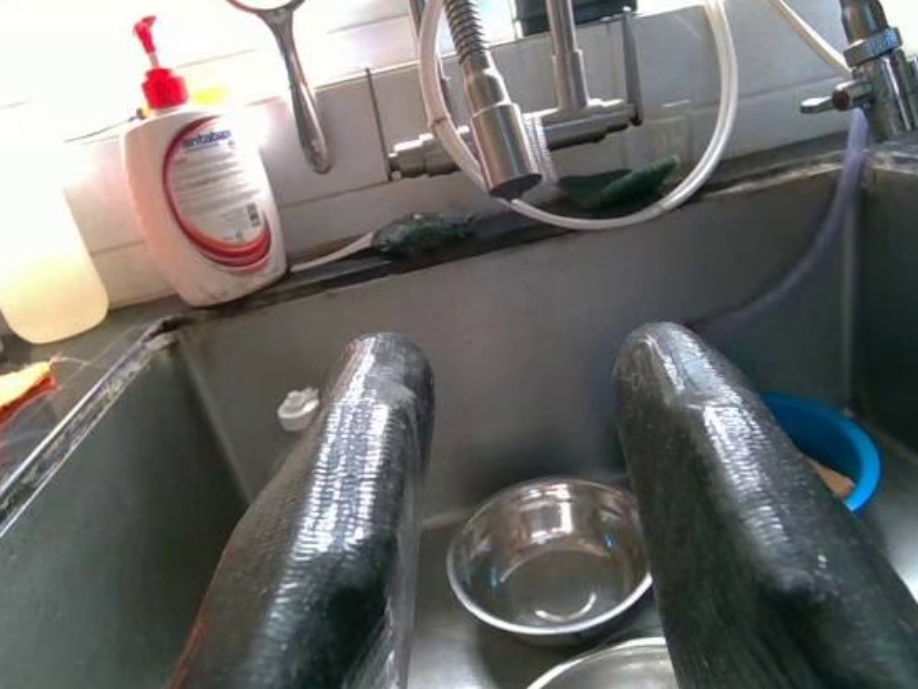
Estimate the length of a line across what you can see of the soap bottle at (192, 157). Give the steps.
Real size ≈ 8.9 cm
Opposite edges: (128, 177), (255, 139)
Apparent size = √((255 − 128)² + (177 − 139)²) = 133 px
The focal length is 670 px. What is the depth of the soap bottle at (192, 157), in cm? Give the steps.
Depth = focal length × real size ÷ apparent size = 670 × 8.9 ÷ 133 = 44.8 cm
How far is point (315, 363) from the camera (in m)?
0.489
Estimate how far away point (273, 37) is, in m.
0.482
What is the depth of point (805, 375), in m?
0.539
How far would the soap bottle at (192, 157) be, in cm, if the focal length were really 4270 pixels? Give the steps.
Depth = focal length × real size ÷ apparent size = 4270 × 8.9 ÷ 133 = 285.7 cm
